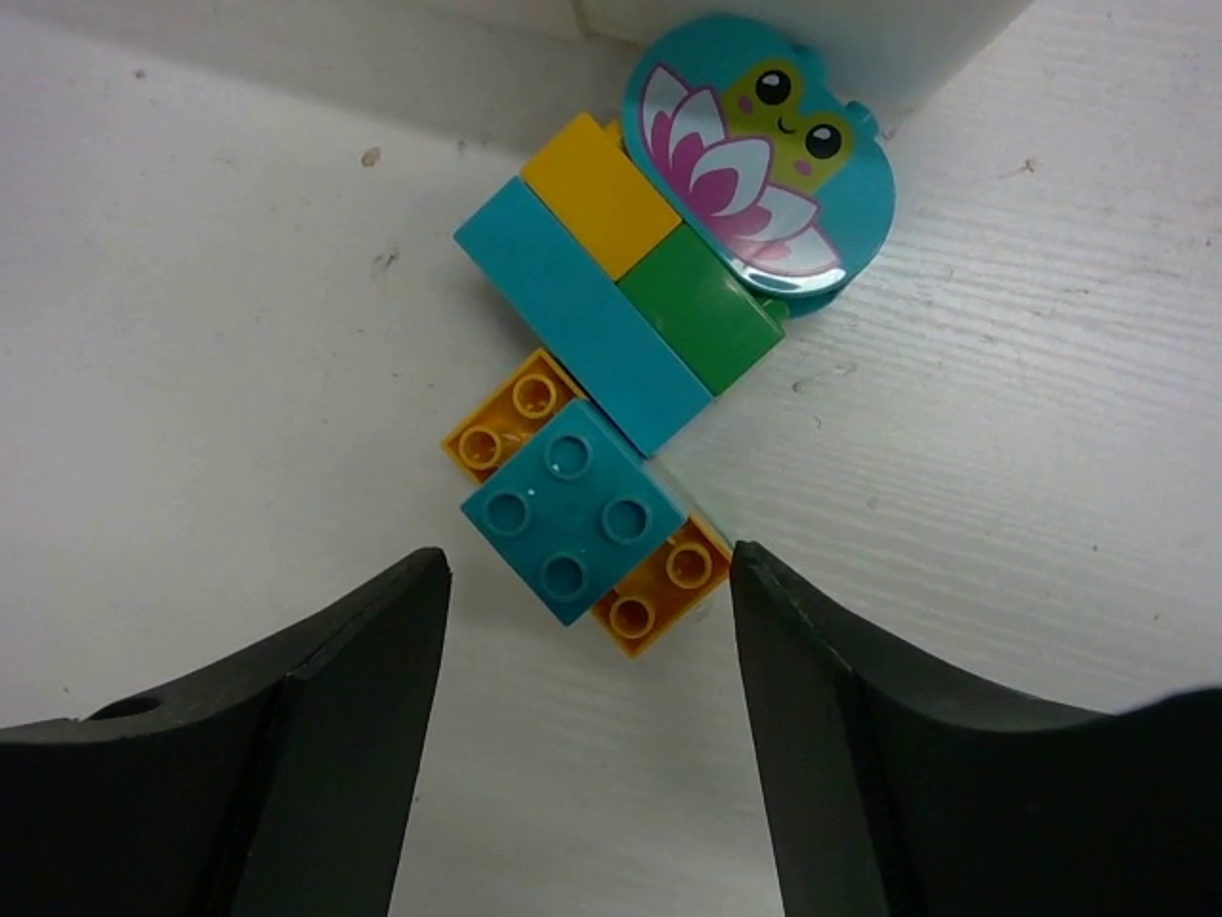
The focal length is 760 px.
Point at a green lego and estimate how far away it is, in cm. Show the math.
Pixel: (680, 285)
Edges: (649, 252), (752, 366)
Apparent span = √((752 - 649)² + (366 - 252)²) = 154 px
Real span ≈ 3.1 cm
Depth = focal length × real span / apparent span = 760 × 3.1 / 154 = 15.3 cm
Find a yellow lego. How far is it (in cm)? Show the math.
Pixel: (583, 176)
Edges: (553, 138), (651, 247)
Apparent span = √((651 - 553)² + (247 - 138)²) = 147 px
Real span ≈ 3.1 cm
Depth = focal length × real span / apparent span = 760 × 3.1 / 147 = 16.0 cm
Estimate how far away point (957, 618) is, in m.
0.185
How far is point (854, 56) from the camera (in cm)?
15.4
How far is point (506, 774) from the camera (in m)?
0.200
